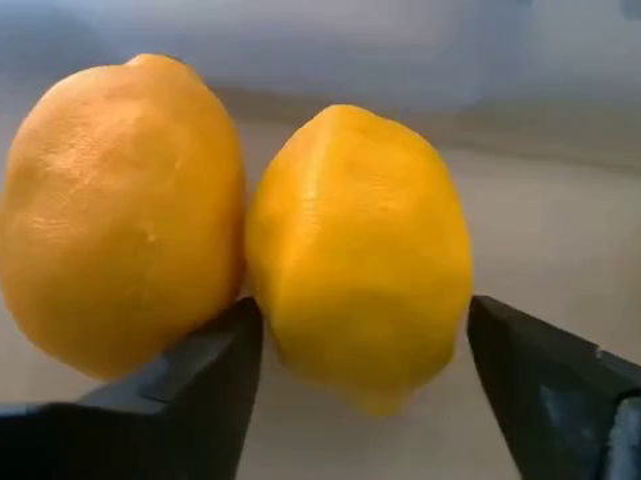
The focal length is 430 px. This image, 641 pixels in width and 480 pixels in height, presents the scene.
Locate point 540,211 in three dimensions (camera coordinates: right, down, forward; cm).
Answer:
(6.9, -0.9, 13.4)

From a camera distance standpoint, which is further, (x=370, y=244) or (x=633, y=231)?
(x=633, y=231)

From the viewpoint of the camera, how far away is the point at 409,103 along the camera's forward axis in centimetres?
13.9

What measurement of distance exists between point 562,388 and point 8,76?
0.177 m

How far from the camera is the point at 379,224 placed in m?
0.085

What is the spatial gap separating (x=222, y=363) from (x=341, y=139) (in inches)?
1.99

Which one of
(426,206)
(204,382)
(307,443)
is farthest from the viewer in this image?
(307,443)

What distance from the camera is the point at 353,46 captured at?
0.469 ft

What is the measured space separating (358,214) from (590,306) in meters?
0.091

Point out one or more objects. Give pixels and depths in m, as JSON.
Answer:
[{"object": "lemons", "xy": [358, 254], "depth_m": 0.083}]

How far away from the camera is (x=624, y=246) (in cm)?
13.2

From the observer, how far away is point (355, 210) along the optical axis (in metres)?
0.085

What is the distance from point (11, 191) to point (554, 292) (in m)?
0.142

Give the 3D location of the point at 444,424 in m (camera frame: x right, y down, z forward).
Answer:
(0.036, 0.054, 0.125)

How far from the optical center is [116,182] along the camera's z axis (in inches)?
3.37

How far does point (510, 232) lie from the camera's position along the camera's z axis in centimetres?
13.3

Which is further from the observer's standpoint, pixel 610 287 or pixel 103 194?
pixel 610 287

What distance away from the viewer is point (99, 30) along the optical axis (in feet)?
0.475
